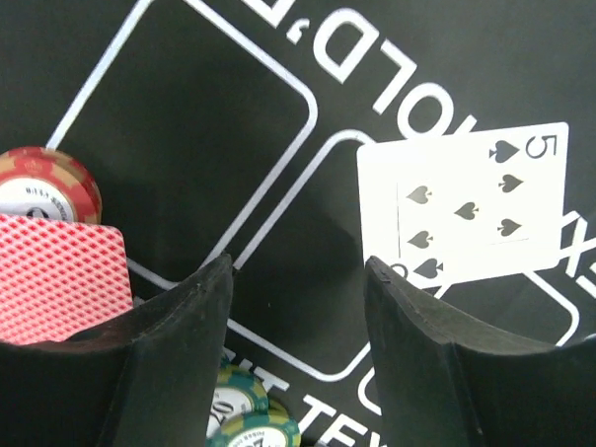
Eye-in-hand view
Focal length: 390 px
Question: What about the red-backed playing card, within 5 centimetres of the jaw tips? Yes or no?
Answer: no

